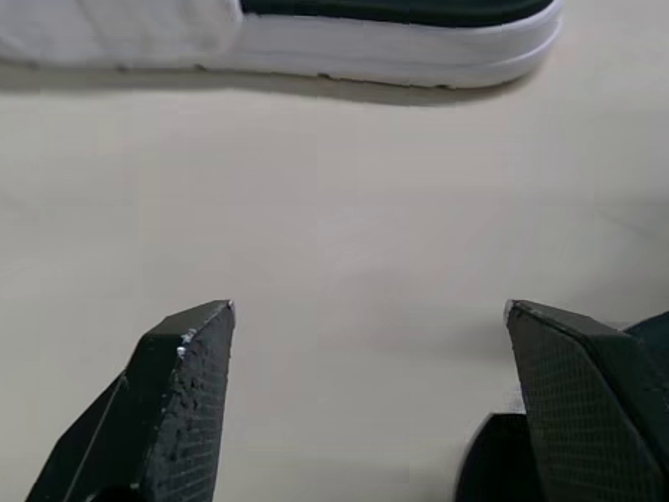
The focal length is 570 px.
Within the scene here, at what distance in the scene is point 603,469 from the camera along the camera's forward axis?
6.7 cm

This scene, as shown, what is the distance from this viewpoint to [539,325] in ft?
0.291

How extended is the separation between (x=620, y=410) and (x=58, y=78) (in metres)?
0.240

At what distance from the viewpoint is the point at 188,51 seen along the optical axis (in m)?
0.217

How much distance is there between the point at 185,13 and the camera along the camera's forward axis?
0.675ft

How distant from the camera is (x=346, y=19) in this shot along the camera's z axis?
203 mm

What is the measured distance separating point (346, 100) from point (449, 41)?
4.2 centimetres

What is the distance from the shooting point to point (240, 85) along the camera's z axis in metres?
0.224

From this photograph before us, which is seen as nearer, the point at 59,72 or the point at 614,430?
the point at 614,430

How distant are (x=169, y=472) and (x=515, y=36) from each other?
0.185 metres

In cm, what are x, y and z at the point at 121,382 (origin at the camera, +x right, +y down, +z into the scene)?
(-2.6, 1.6, 6.8)

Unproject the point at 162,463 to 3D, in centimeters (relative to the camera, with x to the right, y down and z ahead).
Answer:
(-1.9, 2.4, 6.2)

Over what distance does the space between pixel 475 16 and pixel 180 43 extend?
10.8cm

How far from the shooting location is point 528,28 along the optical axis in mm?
197

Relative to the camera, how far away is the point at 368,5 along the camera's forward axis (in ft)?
0.664

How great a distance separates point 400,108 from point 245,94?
0.196ft

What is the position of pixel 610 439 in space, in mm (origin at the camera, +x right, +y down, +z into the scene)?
(33, 22, 66)

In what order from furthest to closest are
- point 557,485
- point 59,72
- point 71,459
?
point 59,72 > point 557,485 > point 71,459

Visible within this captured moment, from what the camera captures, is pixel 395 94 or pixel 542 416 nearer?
pixel 542 416

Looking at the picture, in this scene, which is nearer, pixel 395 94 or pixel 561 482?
pixel 561 482

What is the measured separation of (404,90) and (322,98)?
3.2cm

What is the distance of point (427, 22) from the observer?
0.201m

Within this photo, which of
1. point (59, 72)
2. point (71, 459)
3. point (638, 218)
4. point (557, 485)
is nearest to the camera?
point (71, 459)
